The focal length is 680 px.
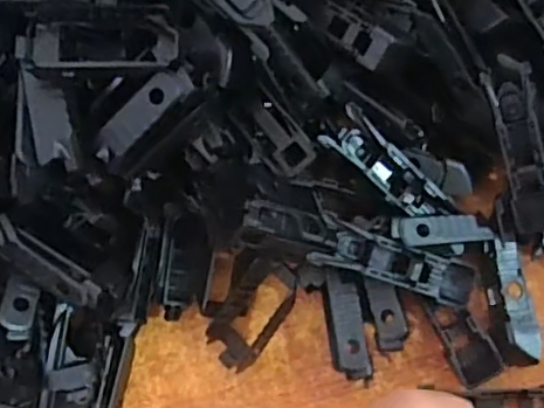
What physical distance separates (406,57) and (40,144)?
0.145m

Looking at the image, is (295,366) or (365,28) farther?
(295,366)

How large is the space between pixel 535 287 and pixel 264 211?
0.124m

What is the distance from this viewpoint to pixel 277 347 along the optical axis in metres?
0.298

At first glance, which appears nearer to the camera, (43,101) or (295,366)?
(43,101)

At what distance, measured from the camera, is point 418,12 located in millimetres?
269

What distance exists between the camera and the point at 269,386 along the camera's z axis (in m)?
0.294

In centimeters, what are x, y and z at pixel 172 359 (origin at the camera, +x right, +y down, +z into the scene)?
(-4.1, 6.6, 30.4)

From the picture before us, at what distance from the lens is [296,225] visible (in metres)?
0.261

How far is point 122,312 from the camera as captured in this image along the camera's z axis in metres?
0.279

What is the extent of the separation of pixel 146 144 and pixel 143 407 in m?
0.119

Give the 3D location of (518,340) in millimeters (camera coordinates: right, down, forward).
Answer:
(99, 55, 262)

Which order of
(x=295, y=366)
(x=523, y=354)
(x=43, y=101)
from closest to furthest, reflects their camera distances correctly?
(x=43, y=101), (x=523, y=354), (x=295, y=366)

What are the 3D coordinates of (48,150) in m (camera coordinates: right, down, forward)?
(-0.072, -0.018, 0.236)

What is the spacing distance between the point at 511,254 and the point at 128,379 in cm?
17.0

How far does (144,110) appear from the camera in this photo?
0.238 metres

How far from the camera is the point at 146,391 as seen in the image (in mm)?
302

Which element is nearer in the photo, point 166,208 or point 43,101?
point 43,101

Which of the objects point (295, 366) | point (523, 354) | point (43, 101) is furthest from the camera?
point (295, 366)

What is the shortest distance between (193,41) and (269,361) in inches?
5.40

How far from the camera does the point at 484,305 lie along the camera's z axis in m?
0.282

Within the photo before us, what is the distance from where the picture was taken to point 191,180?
27.9 cm
